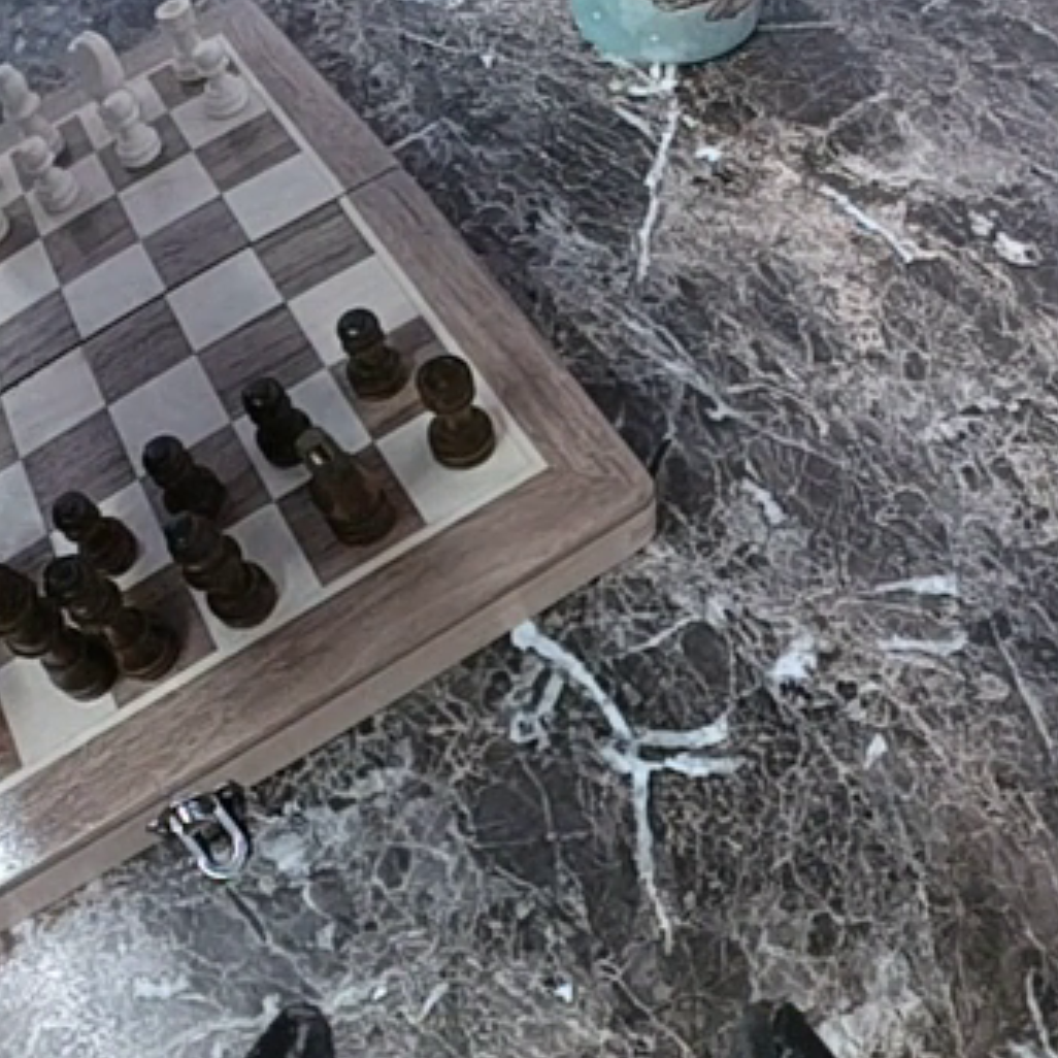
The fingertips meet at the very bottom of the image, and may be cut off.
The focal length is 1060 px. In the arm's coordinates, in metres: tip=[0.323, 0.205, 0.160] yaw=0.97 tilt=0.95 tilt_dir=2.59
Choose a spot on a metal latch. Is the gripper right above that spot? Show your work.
Metal latch: at (205, 821)
Spot straight below the gripper: (590, 1048)
Offset right in the picture ≈ -0.095 m
Offset up in the picture ≈ 0.054 m
Picture right, in the arm's axes = (cos(yaw), sin(yaw)) = (cos(0.97), sin(0.97)) = (0.565, 0.825)
Picture up, in the arm's axes = (-sin(yaw), cos(yaw)) = (-0.825, 0.565)
Move = offset right * picture right + offset up * picture up = -0.095 * (0.565, 0.825) + 0.054 * (-0.825, 0.565) = (-0.098, -0.048) m
Target = tip + move = (0.323, 0.205) + (-0.098, -0.048) = (0.225, 0.157) m
Length of the move = sqrt((-0.098)^2 + (-0.048)^2) = 0.109 m
Lined up (within 0.02 m)? 0.109 >= 0.02, so no
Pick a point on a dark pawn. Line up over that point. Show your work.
Dark pawn: at (239, 592)
Spot straight below the gripper: (590, 1048)
Offset right in the picture ≈ -0.081 m
Offset up in the picture ≈ 0.104 m
Picture right, in the arm's axes = (cos(yaw), sin(yaw)) = (cos(0.97), sin(0.97)) = (0.565, 0.825)
Picture up, in the arm's axes = (-sin(yaw), cos(yaw)) = (-0.825, 0.565)
Move = offset right * picture right + offset up * picture up = -0.081 * (0.565, 0.825) + 0.104 * (-0.825, 0.565) = (-0.132, -0.008) m
Target = tip + move = (0.323, 0.205) + (-0.132, -0.008) = (0.191, 0.197) m
Length of the move = sqrt((-0.132)^2 + (-0.008)^2) = 0.132 m
Already lined up (within 0.02 m)? 0.132 >= 0.02, so no
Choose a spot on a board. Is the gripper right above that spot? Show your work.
Board: at (116, 326)
Spot straight below the gripper: (590, 1048)
Offset right in the picture ≈ -0.140 m
Offset up in the picture ≈ 0.200 m
Picture right, in the arm's axes = (cos(yaw), sin(yaw)) = (cos(0.97), sin(0.97)) = (0.565, 0.825)
Picture up, in the arm's axes = (-sin(yaw), cos(yaw)) = (-0.825, 0.565)
Move = offset right * picture right + offset up * picture up = -0.140 * (0.565, 0.825) + 0.200 * (-0.825, 0.565) = (-0.244, -0.003) m
Target = tip + move = (0.323, 0.205) + (-0.244, -0.003) = (0.079, 0.202) m
Length of the move = sqrt((-0.244)^2 + (-0.003)^2) = 0.244 m
Lined up (within 0.02 m)? 0.244 >= 0.02, so no
